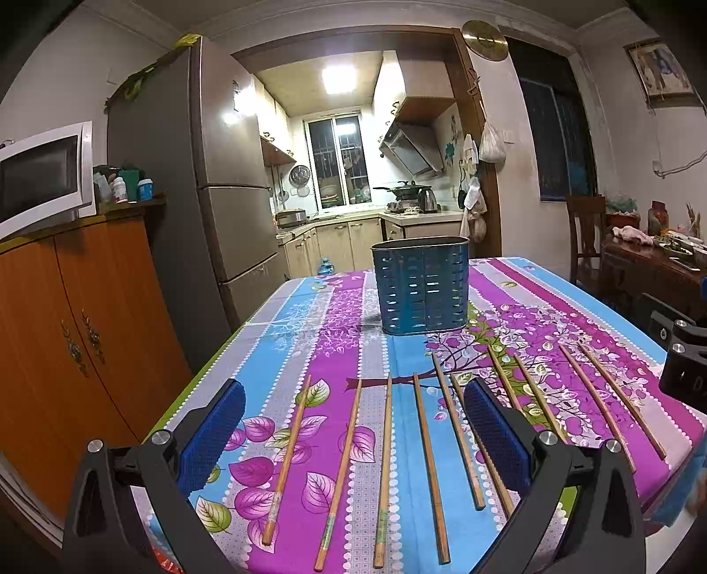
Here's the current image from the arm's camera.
Estimate the camera's range to the flowered cloth at (336, 318). Measure in mm. It's about 533 mm away.
Pick the farther one: the point at (430, 510) or the point at (380, 477). The point at (380, 477), by depth.
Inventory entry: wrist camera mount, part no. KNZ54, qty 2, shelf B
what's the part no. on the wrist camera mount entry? The part number is KNZ54.
How far into the scene is the grey fridge at (221, 186), counting from the camera? Measure in mm. 860 mm, roughly.
Between the point at (193, 229) and the blue slotted utensil holder at (420, 285), which is further from where the shot was taken? Farther: the point at (193, 229)
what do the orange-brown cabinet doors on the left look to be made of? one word wood
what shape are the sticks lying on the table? long, thin and straight
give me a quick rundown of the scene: A table with a colorful floral striped cloth holds a row of loose chopsticks and a blue slotted basket, with two dark gripper fingers in the foreground. Behind it are a tall grey fridge, a microwave on an orange-brown cabinet, and an opening into a small kitchen. A dark side table with assorted items sits on the right.
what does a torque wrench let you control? how tightly a fastener is turned
